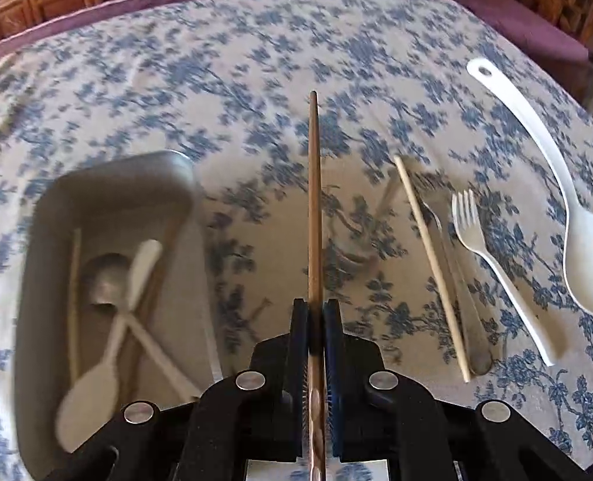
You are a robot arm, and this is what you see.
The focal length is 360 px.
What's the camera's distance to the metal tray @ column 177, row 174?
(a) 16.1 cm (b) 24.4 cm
(b) 24.4 cm
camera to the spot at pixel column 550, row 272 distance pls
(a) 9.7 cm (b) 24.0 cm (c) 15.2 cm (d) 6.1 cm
(b) 24.0 cm
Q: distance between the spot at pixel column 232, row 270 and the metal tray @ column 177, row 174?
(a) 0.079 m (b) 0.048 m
(a) 0.079 m
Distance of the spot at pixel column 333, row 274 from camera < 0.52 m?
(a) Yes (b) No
(a) Yes
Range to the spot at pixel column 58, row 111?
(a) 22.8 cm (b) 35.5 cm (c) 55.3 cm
(b) 35.5 cm
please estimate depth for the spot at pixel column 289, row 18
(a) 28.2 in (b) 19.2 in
(b) 19.2 in
